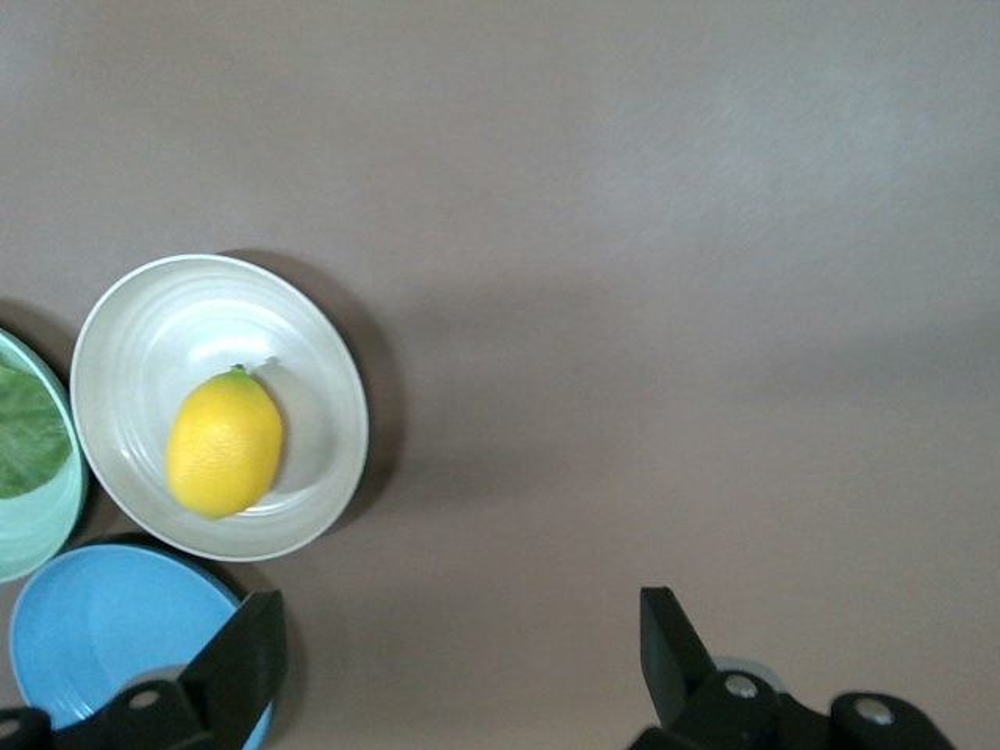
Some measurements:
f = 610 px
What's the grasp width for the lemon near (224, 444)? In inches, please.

Around 3.0 inches across.

